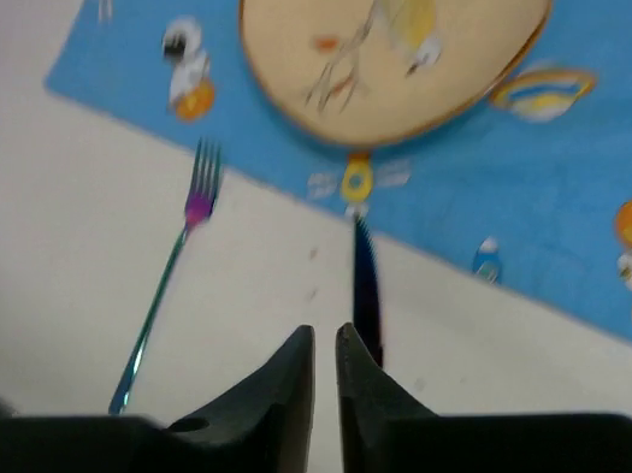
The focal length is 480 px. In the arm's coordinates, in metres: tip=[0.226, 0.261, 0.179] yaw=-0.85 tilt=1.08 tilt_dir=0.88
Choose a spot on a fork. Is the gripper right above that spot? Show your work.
Fork: pixel (207, 170)
Where the gripper would land: (406, 345)
Error right in the picture ≈ -0.140 m
Error up in the picture ≈ 0.130 m
Picture right, in the arm's axes = (cos(yaw), sin(yaw)) = (cos(-0.85), sin(-0.85)) = (0.660, -0.751)
Picture up, in the arm's axes = (-sin(yaw), cos(yaw)) = (0.751, 0.660)
Move = error right * picture right + error up * picture up = -0.140 * (0.660, -0.751) + 0.130 * (0.751, 0.660) = (0.005, 0.191) m
New position = tip + move = (0.226, 0.261) + (0.005, 0.191) = (0.231, 0.452) m
Length of the move = sqrt(0.005^2 + 0.191^2) = 0.191 m
Lined up (within 0.02 m)? 0.191 >= 0.02, so no
